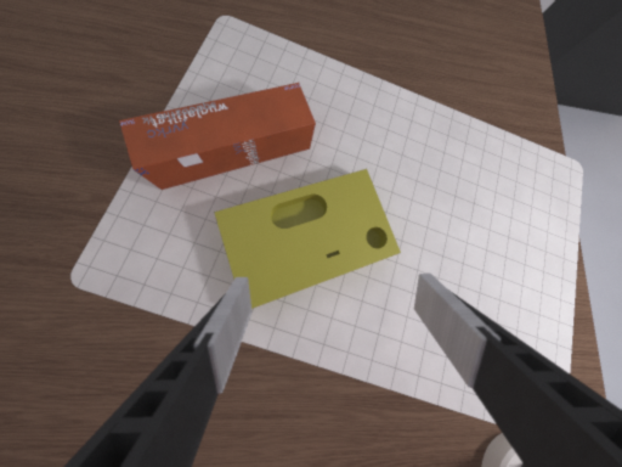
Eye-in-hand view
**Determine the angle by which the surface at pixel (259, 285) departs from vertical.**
90 deg.

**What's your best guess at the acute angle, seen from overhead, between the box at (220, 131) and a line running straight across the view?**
21 deg.

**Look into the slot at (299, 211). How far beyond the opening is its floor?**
1.8 centimeters.

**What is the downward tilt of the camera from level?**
77 deg.

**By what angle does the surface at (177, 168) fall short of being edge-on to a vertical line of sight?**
0 deg.

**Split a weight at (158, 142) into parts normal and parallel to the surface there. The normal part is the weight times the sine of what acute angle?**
90 deg.

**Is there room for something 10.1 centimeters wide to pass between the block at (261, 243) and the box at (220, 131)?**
Nope.

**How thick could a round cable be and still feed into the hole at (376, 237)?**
2.5 centimeters.

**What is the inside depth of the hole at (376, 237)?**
1.7 centimeters.

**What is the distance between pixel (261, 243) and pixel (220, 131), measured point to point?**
11.8 centimeters.

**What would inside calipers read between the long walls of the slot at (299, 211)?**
2.9 centimeters.

